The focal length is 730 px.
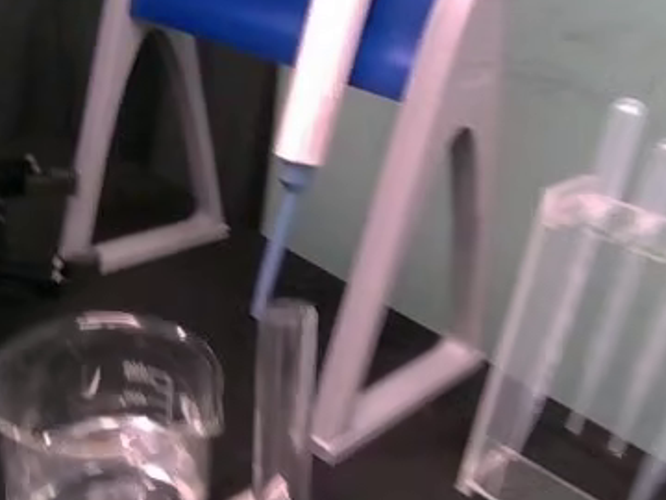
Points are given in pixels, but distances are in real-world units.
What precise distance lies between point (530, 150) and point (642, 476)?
0.47 m

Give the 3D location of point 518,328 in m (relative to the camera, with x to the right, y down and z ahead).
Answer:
(0.096, 0.041, 0.381)

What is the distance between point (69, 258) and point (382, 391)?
224mm

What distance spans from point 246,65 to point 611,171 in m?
0.79

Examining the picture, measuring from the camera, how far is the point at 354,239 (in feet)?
3.63

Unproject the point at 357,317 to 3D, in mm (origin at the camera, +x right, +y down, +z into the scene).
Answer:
(14, 39, 411)

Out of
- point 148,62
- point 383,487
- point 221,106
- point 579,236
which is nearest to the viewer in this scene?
point 579,236

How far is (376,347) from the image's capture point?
58.2 centimetres

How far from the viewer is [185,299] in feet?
1.97

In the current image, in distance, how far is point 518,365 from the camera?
1.296 feet

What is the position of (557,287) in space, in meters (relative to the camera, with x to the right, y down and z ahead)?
(0.114, 0.020, 0.377)

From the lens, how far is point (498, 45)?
0.40 m

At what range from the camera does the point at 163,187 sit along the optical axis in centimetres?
79.4

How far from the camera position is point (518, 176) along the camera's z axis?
0.86 metres

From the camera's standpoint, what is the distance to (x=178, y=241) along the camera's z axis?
68.4 cm

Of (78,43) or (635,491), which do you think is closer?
(635,491)

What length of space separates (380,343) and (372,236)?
0.21 meters

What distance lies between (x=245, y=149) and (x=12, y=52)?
1.253 feet

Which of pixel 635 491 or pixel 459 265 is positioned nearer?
pixel 635 491

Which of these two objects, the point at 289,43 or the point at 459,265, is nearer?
the point at 289,43

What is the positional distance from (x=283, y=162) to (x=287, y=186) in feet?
0.05

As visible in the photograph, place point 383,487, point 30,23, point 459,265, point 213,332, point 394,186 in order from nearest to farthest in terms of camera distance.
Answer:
point 394,186 < point 383,487 < point 459,265 < point 213,332 < point 30,23

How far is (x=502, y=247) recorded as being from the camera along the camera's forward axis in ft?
2.97
